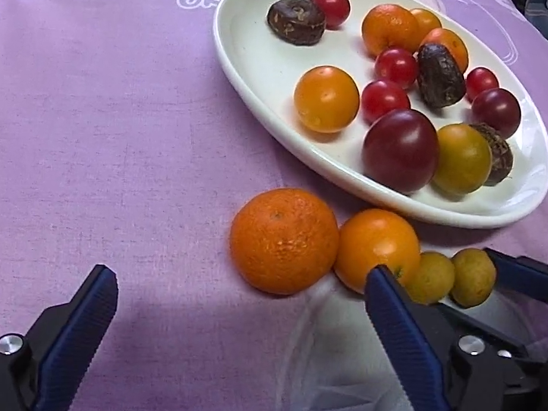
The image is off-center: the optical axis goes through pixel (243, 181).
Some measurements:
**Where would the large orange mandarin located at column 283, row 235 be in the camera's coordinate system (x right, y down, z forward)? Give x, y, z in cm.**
(1.6, 2.2, 13.3)

